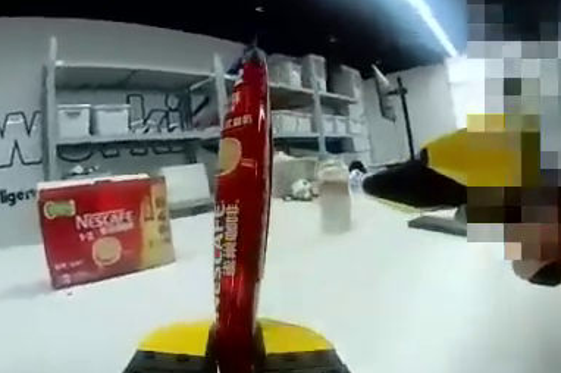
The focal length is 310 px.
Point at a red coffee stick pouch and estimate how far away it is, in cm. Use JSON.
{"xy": [241, 219], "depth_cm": 10.2}
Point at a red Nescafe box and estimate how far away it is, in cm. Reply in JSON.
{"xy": [102, 228], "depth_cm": 49.1}
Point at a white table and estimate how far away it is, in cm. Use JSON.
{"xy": [8, 337], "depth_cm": 25.7}
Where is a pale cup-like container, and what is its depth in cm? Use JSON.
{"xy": [337, 198], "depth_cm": 69.7}
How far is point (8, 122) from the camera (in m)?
2.003
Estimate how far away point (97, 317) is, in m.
0.339
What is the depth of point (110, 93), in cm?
264.1
